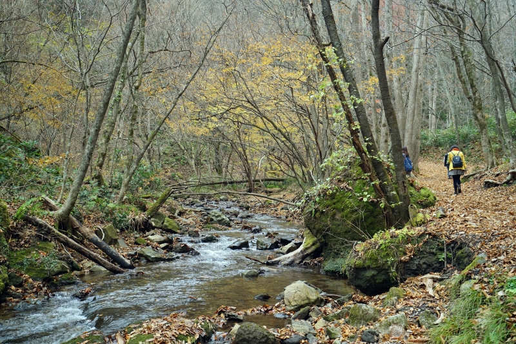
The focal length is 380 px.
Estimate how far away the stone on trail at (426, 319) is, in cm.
488.3
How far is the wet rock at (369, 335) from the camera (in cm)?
483.6
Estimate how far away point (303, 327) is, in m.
5.695
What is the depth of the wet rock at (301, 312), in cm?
621.5
